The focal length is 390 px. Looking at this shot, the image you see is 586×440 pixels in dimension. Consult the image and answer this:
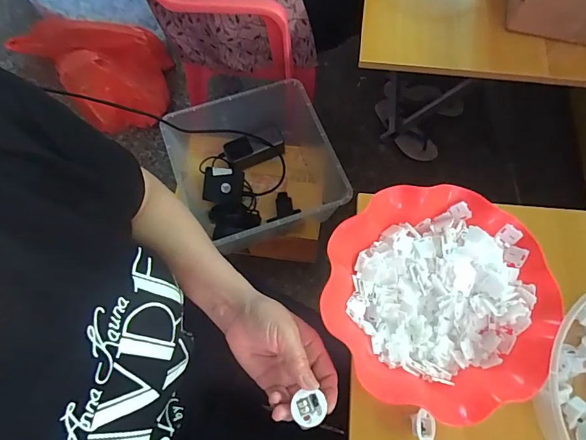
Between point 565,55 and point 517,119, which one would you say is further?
point 517,119

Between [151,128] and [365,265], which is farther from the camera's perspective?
[151,128]

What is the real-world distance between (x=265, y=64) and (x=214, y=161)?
24.1 centimetres

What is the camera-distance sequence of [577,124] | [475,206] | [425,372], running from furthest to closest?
[577,124] > [475,206] > [425,372]

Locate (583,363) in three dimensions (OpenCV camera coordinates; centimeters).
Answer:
(29.9, 14.7, 40.1)

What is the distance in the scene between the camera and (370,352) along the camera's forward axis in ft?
1.303

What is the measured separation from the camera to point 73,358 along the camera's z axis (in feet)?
0.866

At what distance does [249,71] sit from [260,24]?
0.126 meters

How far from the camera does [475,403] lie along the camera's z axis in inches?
13.97

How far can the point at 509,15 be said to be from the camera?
2.070ft

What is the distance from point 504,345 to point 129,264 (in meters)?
0.362

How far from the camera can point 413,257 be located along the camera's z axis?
41.8 cm

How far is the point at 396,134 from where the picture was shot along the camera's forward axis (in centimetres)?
112.0

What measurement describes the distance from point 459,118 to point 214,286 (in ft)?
3.383

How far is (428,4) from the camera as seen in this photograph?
2.469ft

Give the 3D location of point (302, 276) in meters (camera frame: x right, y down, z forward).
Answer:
(0.028, 0.154, 1.072)

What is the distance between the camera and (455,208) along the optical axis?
1.403 feet

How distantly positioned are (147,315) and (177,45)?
27.59 inches

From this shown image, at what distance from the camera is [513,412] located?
15.47 inches

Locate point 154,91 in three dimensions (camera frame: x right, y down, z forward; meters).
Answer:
(-0.419, -0.389, 1.190)

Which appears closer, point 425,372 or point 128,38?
point 425,372

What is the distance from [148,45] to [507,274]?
1.148 m

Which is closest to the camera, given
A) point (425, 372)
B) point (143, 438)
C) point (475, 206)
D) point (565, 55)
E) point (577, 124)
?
point (143, 438)
